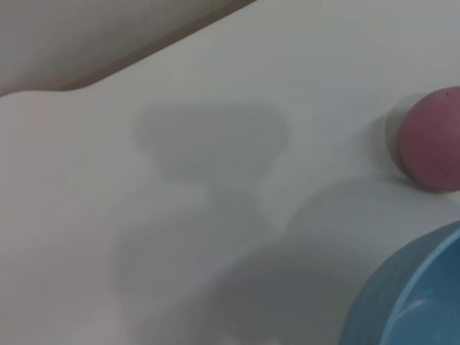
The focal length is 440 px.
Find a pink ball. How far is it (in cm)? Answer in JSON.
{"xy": [430, 129], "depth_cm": 25.6}
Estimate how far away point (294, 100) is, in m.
0.307
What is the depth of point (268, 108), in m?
0.306
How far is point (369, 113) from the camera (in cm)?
30.3
